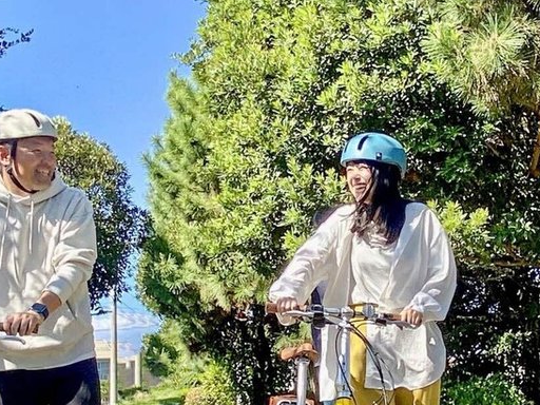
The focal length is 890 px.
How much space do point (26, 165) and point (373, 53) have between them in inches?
191

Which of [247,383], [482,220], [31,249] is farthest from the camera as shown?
[247,383]

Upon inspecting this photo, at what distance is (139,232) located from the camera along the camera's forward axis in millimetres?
21173

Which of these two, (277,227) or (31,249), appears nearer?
(31,249)

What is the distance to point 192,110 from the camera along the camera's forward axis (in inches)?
551

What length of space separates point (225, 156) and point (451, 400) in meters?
3.45

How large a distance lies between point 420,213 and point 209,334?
1119 centimetres

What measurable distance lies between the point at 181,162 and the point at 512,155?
21.5ft

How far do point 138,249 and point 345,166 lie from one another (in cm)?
1574

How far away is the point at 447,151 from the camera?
330 inches

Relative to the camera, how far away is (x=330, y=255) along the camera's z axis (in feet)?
13.0

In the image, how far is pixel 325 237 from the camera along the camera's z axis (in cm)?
395

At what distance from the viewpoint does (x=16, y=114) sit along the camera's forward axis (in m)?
3.87

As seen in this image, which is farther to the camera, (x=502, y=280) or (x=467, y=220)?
(x=502, y=280)

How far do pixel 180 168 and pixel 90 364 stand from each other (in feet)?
34.6

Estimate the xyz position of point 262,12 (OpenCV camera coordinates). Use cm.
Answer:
(-7, -206, 998)

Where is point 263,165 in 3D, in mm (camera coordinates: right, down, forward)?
(-56, -358, 8832)

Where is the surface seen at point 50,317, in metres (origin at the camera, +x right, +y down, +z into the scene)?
(-0.91, 0.48, 3.76)

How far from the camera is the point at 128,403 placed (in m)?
37.2

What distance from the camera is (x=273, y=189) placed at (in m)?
8.59

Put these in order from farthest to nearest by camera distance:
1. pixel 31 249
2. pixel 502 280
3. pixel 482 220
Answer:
pixel 502 280, pixel 482 220, pixel 31 249

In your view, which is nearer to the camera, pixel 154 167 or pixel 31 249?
pixel 31 249

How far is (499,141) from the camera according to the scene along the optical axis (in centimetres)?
872
